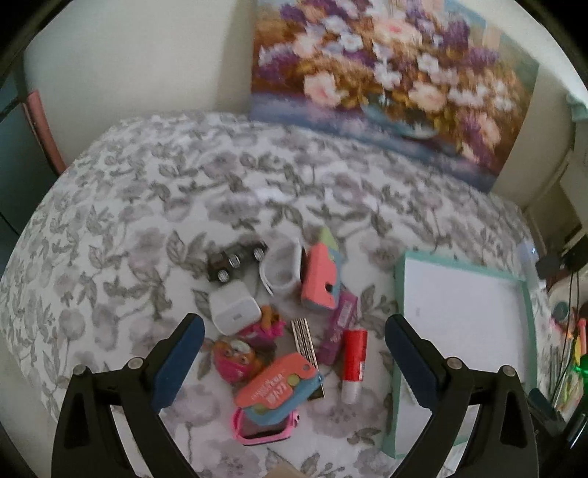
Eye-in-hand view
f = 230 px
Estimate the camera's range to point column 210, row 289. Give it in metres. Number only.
0.23

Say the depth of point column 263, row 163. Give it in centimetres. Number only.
35

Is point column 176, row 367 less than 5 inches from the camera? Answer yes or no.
yes

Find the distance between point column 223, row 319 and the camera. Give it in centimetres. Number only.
18

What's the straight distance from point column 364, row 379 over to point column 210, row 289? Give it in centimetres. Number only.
19

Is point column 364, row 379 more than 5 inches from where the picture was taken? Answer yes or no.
yes

